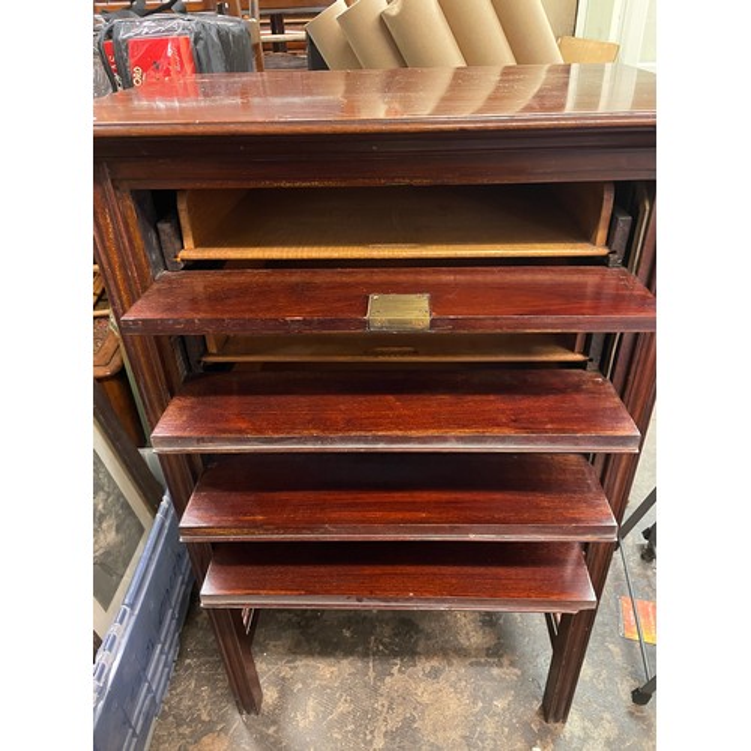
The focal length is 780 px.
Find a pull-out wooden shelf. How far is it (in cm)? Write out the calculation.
Pixel: (359, 284)
Opposite edges: (125, 316), (652, 298)
Size in the image = √((652 − 125)² + (316 − 298)²) = 527 px
Physical size ≈ 69.2 cm
Distance = focal length × physical size ÷ size in the image = 780 × 69.2 ÷ 527 = 102.4 cm
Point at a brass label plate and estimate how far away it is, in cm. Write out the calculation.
Pixel: (398, 311)
Opposite edges: (368, 313), (428, 311)
Size in the image = √((428 − 368)² + (313 − 311)²) = 60 px
Physical size ≈ 7.6 cm
Distance = focal length × physical size ÷ size in the image = 780 × 7.6 ÷ 60 = 98.8 cm
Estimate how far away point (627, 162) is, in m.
0.99
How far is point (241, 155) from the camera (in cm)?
99.6
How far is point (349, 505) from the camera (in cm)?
121.9
